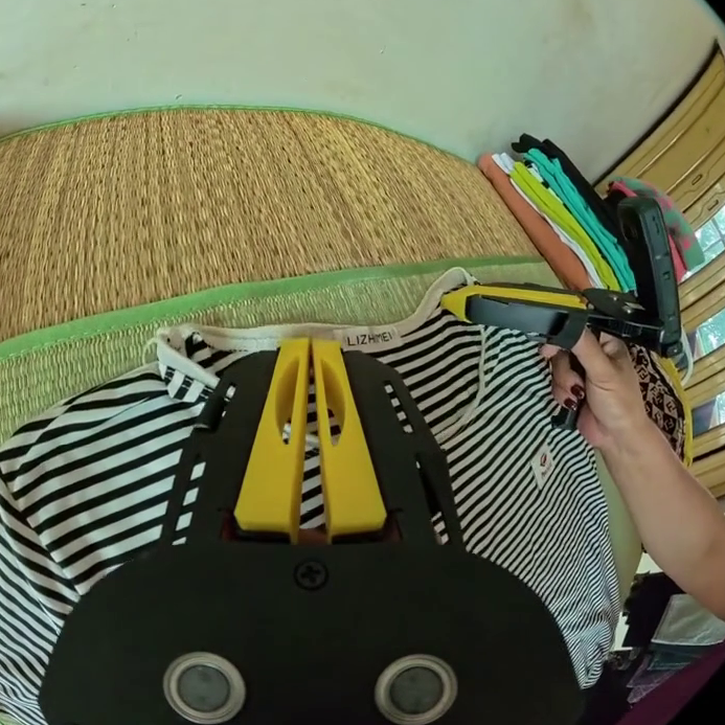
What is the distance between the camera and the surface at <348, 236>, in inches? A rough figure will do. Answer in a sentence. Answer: Looking through the camera, the surface at <348, 236> is about 10 inches away.
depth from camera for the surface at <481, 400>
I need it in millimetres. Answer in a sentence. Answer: From where the picture was taken, the surface at <481, 400> is about 270 millimetres away.
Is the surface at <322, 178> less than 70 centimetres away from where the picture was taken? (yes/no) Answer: Yes
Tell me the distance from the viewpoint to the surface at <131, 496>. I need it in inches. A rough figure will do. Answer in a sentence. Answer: The surface at <131, 496> is at a depth of 4 inches.
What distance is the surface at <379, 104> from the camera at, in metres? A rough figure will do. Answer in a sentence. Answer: The surface at <379, 104> has a depth from the camera of 0.36 metres.
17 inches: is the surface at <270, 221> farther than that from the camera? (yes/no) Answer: No
